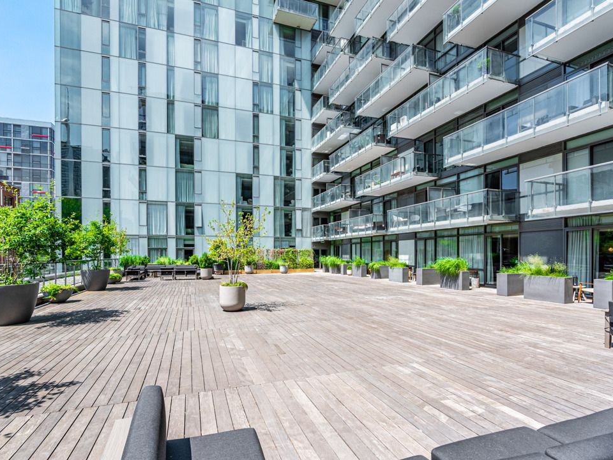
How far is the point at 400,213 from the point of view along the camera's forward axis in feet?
60.7

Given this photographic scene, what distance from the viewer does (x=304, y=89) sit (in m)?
30.7

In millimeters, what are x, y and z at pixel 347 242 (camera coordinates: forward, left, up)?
(28150, -3407, -1057)

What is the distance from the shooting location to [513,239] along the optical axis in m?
14.1

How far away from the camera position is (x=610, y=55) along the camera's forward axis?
11.1 meters

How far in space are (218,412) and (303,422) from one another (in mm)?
856

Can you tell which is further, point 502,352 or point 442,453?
point 502,352

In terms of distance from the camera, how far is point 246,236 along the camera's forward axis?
907 centimetres

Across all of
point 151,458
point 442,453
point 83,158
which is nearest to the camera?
point 151,458

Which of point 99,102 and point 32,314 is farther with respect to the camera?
point 99,102

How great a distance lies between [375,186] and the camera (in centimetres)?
2080

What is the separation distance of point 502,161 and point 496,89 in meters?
3.03

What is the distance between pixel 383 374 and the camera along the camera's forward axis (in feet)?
14.1

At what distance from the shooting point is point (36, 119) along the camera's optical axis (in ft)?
250

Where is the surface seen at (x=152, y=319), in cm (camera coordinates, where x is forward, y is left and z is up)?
(767, 365, -211)

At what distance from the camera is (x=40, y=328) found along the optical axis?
6.69 metres

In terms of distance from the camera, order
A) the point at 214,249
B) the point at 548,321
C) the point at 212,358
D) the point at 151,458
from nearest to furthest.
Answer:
the point at 151,458 < the point at 212,358 < the point at 548,321 < the point at 214,249

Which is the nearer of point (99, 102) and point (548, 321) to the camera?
point (548, 321)

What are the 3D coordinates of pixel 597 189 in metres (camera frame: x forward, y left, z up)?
(10.13, -8.68, 1.21)

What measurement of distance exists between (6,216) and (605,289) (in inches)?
592

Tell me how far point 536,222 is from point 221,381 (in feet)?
44.7

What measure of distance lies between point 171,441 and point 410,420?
2.20m

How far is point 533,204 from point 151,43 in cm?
2792
